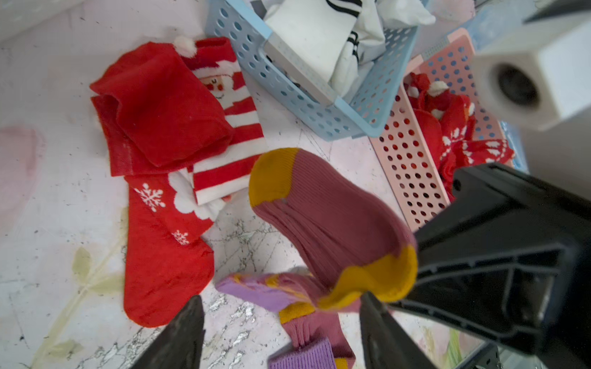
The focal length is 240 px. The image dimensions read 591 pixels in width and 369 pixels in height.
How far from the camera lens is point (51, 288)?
179 mm

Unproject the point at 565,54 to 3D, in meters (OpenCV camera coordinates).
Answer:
(0.086, -0.039, 0.079)

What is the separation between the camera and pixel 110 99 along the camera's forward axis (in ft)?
0.63

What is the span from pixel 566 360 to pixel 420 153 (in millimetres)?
239

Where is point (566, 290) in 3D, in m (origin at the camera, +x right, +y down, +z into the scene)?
(0.112, 0.041, 0.108)

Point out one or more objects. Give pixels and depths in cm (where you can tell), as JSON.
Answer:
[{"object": "mauve sock", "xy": [326, 223]}, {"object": "blue basket", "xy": [242, 37], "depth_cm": 21.9}, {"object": "pink basket", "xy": [408, 156], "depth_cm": 33.5}]

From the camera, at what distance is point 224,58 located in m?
0.24

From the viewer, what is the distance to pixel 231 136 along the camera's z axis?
0.21 m

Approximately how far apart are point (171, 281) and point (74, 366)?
0.09 meters

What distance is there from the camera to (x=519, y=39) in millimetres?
89

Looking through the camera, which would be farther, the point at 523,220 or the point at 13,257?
the point at 13,257

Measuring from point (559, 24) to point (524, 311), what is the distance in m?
0.11

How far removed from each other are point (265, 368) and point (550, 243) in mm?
272

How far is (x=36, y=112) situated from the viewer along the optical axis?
0.575 ft

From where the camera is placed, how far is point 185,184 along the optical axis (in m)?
0.21

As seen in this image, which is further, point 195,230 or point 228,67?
point 228,67

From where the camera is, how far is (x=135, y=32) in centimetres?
21.3

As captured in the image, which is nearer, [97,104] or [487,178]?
[487,178]
